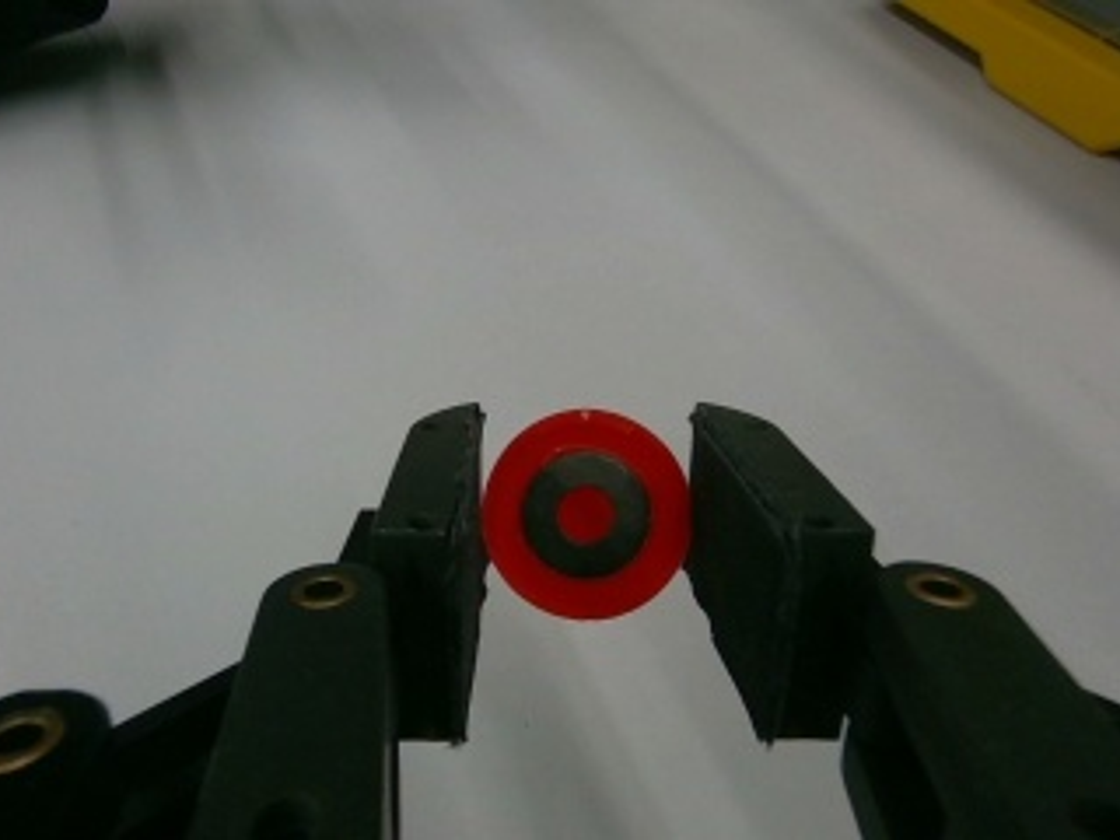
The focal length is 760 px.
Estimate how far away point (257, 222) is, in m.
0.247
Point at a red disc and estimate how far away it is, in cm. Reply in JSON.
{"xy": [582, 428], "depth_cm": 9.2}
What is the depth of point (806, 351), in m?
0.208
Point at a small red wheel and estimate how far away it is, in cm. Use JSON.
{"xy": [589, 495], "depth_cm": 9.0}
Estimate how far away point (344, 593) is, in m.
0.069
